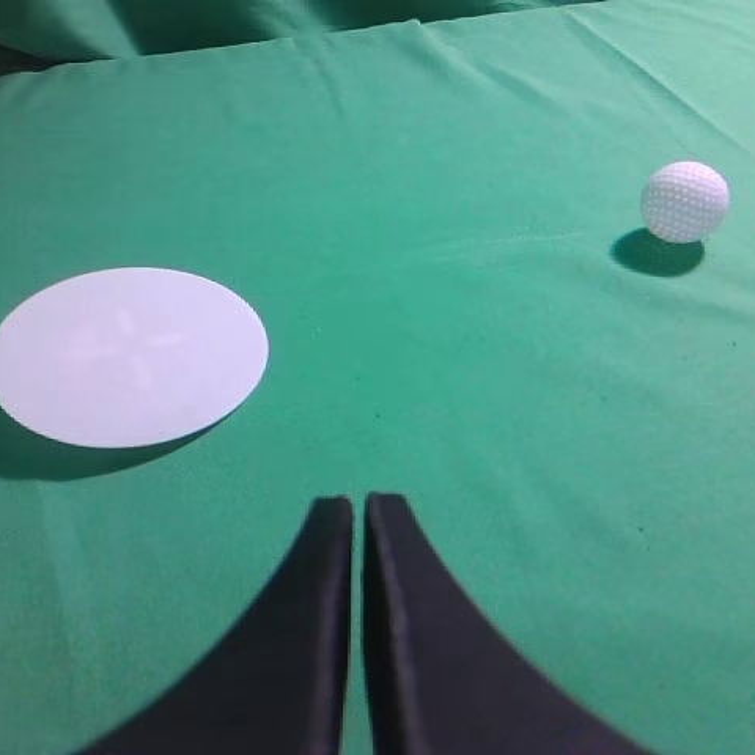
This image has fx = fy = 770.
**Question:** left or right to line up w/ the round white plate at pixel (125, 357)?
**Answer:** Left

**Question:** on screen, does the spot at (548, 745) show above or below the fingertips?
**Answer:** Below

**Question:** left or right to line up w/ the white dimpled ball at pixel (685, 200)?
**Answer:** Right

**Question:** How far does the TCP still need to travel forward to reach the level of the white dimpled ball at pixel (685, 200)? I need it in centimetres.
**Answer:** 27.3 cm

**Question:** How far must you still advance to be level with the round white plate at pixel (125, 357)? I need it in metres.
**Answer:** 0.215 m

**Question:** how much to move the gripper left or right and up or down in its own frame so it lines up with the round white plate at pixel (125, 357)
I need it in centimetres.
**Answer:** Left 10.2 cm / down 5.2 cm

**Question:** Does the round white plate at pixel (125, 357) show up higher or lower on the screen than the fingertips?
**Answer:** Higher

